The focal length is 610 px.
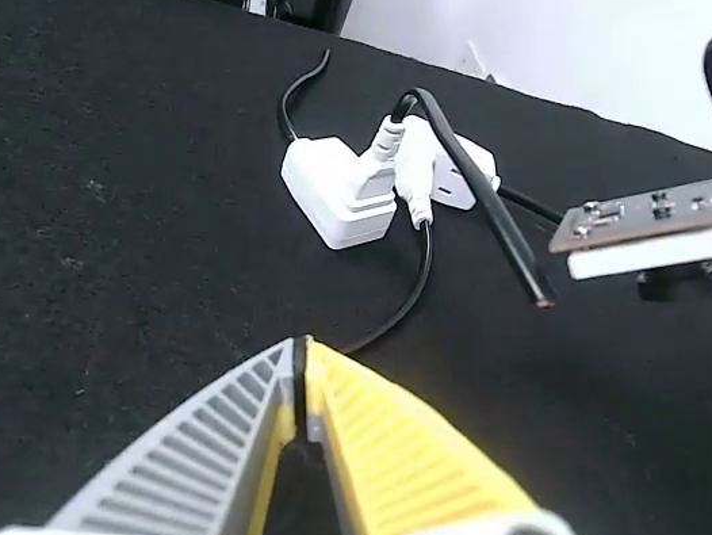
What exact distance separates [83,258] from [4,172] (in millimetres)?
47

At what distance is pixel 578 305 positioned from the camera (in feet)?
0.930

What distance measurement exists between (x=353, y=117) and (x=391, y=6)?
153.6 cm

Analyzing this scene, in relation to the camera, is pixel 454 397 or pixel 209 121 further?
pixel 209 121

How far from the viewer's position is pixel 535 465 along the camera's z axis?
0.212 m

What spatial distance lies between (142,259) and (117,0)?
185 mm

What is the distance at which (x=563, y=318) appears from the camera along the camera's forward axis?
10.73 inches

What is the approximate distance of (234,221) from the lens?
23.7 centimetres

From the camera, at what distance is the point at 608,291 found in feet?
0.981

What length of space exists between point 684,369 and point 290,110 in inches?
8.63

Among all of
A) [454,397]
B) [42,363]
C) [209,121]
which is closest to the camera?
[42,363]

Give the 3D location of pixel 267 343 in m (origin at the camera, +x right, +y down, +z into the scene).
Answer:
(-0.030, 0.025, 0.204)

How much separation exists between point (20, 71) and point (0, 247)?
0.102 metres

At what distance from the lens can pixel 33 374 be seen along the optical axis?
168 mm

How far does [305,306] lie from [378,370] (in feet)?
0.113

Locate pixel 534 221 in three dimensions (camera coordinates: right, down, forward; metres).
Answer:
(0.091, -0.024, 0.318)

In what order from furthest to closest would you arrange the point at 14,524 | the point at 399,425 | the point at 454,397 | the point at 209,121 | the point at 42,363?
the point at 209,121 > the point at 454,397 > the point at 42,363 > the point at 14,524 > the point at 399,425

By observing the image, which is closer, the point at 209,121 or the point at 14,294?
the point at 14,294

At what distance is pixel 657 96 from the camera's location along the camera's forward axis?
1.030 metres

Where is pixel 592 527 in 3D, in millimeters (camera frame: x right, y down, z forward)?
(76, 83, 203)

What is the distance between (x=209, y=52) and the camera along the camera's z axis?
317 mm

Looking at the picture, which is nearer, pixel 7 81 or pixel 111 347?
pixel 111 347

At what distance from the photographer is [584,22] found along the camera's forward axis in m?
1.215
